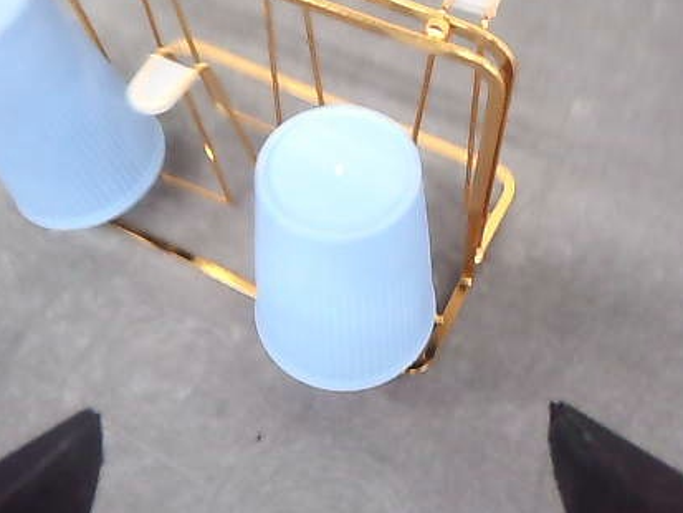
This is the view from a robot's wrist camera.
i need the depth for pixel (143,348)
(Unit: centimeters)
Maybe 38.3 cm.

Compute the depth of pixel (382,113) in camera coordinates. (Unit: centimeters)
I'd say 43.9 cm.

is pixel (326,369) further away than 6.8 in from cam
Yes.

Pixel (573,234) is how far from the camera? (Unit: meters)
It's roughly 0.395 m from the lens.

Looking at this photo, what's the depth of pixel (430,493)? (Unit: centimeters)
Pixel (430,493) sits about 34.2 cm away.

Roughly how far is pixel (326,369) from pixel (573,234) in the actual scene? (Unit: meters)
Roughly 0.164 m.

